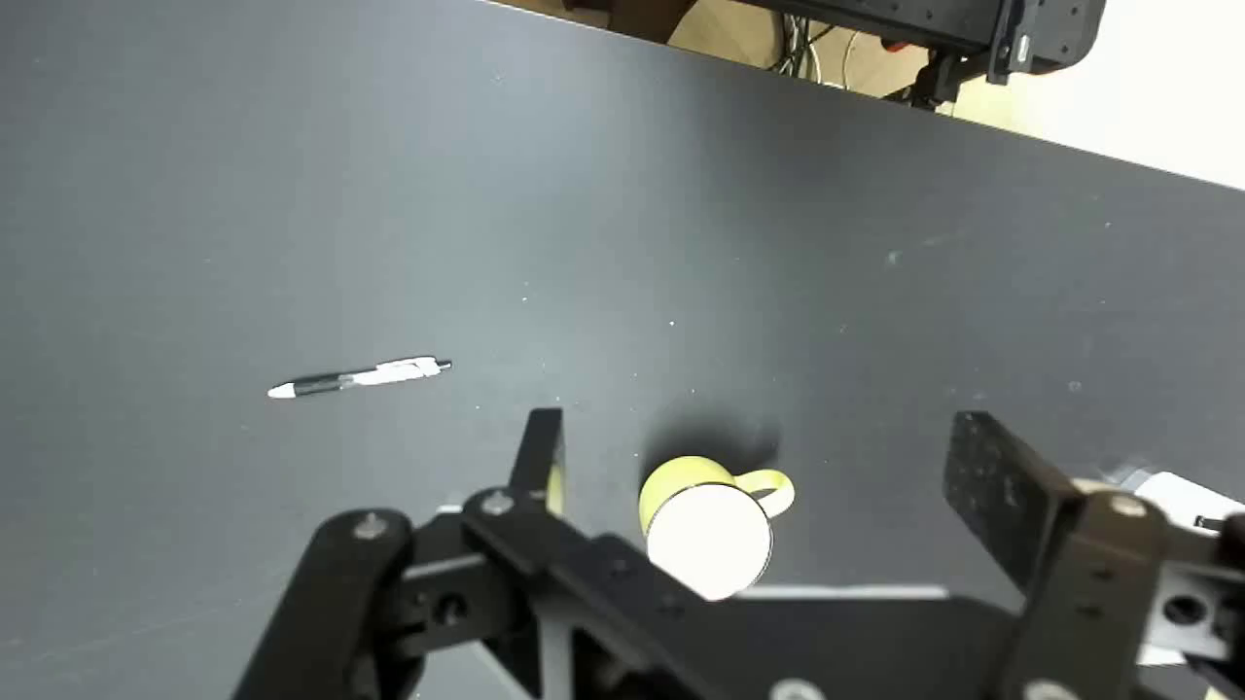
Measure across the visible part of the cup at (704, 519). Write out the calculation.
Real size ≈ 11.3 cm
Edges: (640, 493), (771, 547)
Size in the image = √((771 - 640)² + (547 - 493)²) = 142 px
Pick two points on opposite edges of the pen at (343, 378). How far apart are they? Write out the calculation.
Real size ≈ 14.3 cm
Edges: (269, 390), (451, 362)
Size in the image = √((451 - 269)² + (390 - 362)²) = 184 px
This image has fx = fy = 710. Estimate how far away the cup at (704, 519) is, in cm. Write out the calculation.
Distance = focal length × real size / size in the image = 710 × 11.3 / 142 = 56.5 cm
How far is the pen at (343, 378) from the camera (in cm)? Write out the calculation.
Distance = focal length × real size / size in the image = 710 × 14.3 / 184 = 55.2 cm
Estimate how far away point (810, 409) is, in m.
0.61
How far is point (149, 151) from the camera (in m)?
0.53
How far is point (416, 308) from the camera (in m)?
0.56
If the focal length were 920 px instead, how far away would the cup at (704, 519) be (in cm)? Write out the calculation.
Distance = focal length × real size / size in the image = 920 × 11.3 / 142 = 73.2 cm
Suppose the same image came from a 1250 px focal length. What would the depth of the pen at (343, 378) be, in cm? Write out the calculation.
Distance = focal length × real size / size in the image = 1250 × 14.3 / 184 = 97.1 cm
